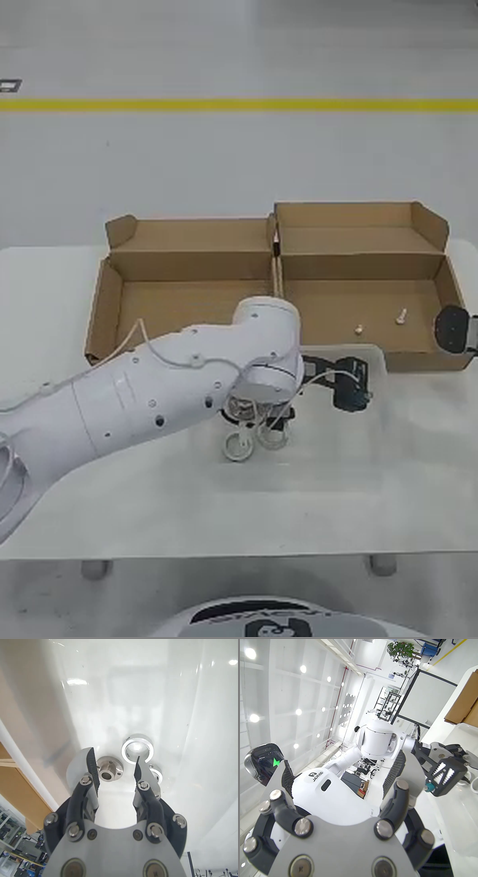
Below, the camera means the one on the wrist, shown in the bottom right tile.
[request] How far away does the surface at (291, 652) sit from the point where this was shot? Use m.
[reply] 3.015m, roughly.
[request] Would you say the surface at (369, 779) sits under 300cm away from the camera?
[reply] No
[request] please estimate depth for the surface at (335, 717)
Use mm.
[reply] 6814mm or so.
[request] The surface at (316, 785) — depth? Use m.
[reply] 0.420m or so.
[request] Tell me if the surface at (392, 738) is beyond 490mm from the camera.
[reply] No
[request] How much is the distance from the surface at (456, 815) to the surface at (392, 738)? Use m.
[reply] approx 0.293m
